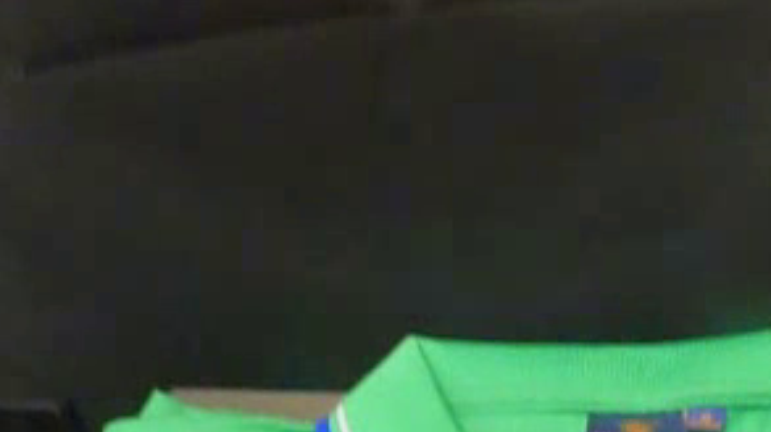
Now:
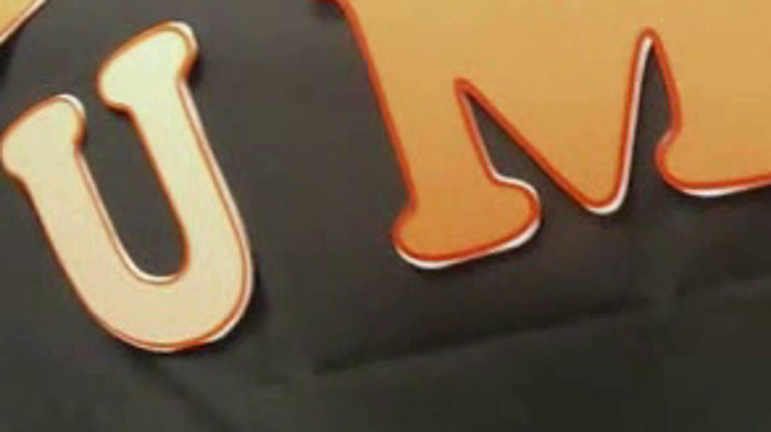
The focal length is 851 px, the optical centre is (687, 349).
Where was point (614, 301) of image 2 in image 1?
[354, 4]
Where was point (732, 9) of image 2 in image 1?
out of view
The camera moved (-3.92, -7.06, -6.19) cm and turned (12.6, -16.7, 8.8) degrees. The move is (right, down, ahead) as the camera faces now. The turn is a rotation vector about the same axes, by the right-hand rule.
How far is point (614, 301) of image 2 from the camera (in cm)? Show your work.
Match in image 1: (354, 4)
Lens distortion: too large to triangulate
Estimated depth ≈ 63.7 cm
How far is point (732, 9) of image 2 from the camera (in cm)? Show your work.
Match in image 1: out of view, so can't triangulate
Estimated depth ≈ 53.5 cm
